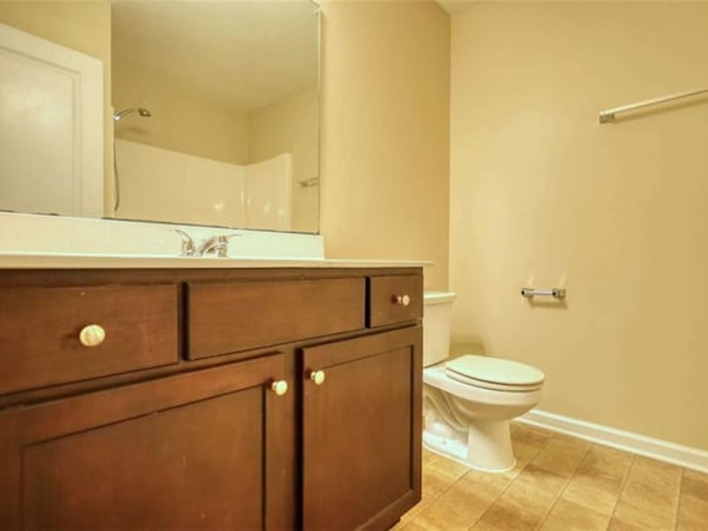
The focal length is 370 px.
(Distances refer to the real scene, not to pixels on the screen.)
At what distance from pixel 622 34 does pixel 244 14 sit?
1.68m

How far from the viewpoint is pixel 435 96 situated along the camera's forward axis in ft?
7.17

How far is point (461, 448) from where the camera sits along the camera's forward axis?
1669 millimetres

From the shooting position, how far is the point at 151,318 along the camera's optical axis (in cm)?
64

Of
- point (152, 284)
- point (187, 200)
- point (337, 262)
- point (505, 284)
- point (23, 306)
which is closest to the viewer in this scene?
point (23, 306)

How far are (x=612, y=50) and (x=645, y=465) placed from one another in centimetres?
188

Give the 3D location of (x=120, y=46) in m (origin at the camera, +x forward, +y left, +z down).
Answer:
(1.12, 0.69, -0.65)

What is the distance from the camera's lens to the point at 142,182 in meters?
1.15

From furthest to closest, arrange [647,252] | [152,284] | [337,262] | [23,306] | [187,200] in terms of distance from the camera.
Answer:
[647,252], [187,200], [337,262], [152,284], [23,306]

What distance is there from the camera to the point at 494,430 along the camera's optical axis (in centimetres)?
156

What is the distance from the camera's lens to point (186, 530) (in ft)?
2.21

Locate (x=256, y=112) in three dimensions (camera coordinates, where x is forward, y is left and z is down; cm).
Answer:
(141, 37, -57)

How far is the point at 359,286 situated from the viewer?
100cm

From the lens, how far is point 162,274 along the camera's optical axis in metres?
0.65

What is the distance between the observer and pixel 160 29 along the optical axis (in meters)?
1.19

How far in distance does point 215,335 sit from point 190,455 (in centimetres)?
21

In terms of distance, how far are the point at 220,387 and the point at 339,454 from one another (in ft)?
1.26

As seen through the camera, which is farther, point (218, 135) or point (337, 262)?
point (218, 135)

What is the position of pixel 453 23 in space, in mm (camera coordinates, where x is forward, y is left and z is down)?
(2287, -615, -1498)

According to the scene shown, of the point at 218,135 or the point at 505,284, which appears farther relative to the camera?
the point at 505,284

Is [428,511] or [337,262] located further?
[428,511]

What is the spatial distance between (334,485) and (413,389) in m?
0.36

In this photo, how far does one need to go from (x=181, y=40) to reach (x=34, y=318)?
1.09 metres
